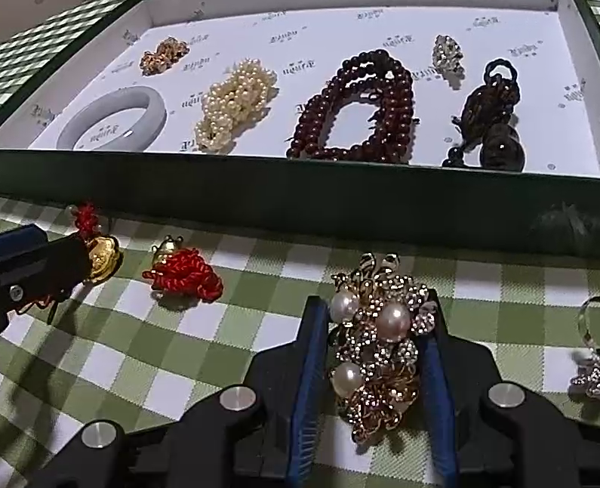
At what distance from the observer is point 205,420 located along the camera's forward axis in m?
0.075

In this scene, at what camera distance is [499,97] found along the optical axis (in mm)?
170

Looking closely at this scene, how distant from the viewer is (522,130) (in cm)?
17.2

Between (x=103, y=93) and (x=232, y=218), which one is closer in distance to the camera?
(x=232, y=218)

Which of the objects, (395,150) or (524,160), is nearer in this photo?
(524,160)

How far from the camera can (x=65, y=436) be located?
13.1 cm

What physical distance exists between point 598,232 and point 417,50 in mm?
154

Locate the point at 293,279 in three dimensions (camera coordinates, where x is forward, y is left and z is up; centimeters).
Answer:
(15.3, 0.2, -1.2)

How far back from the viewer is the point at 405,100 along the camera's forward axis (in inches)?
7.05

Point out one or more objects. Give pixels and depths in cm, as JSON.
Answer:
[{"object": "pearl brooch", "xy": [380, 351], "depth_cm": 10.4}]

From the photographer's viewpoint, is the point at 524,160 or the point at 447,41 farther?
the point at 447,41

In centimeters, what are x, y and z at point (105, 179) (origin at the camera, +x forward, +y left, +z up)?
(17.8, 8.1, 2.5)

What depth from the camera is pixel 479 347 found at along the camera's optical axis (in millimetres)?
91

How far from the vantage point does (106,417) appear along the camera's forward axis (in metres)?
0.133

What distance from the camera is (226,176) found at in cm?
15.0

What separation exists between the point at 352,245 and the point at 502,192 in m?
0.056

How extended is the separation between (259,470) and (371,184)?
0.288ft

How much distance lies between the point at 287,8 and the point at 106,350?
0.264 meters
